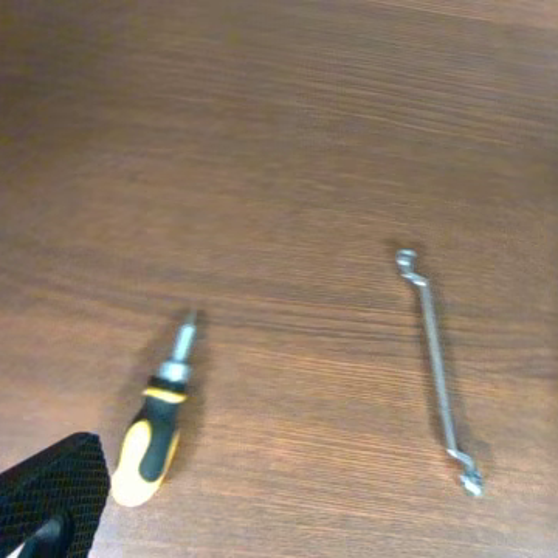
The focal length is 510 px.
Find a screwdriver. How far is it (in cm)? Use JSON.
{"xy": [144, 459], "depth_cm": 29.3}
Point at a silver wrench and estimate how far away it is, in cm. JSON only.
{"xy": [471, 478], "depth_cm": 31.4}
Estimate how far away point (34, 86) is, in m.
0.372
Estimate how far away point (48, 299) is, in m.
0.339
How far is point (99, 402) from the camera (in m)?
0.327
